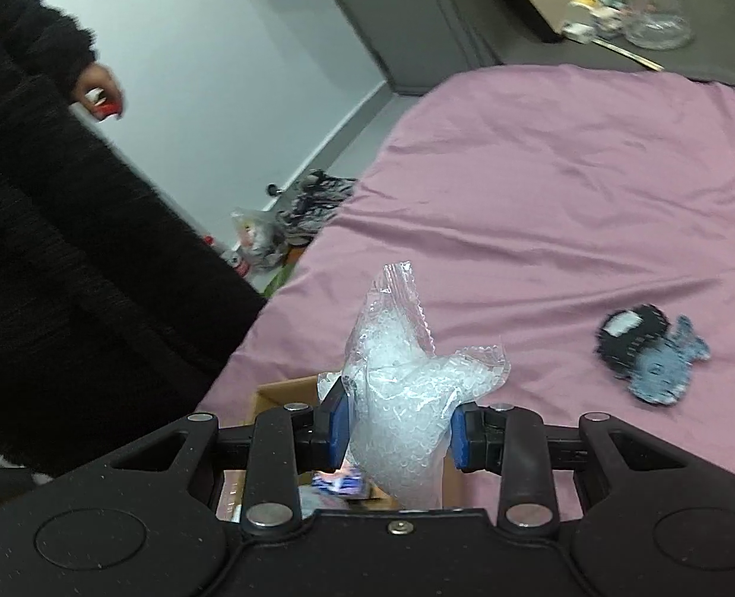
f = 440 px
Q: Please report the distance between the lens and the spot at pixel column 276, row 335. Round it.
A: 54cm
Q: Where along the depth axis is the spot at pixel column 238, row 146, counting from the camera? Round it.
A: 138cm
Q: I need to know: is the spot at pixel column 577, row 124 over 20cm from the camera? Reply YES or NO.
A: YES
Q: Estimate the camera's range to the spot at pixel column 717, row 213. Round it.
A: 30cm
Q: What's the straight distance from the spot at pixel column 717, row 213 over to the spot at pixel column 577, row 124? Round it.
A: 20cm
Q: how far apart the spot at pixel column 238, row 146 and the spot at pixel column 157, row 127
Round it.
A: 29cm
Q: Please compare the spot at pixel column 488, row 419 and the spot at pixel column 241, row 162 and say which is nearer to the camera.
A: The spot at pixel column 488, row 419
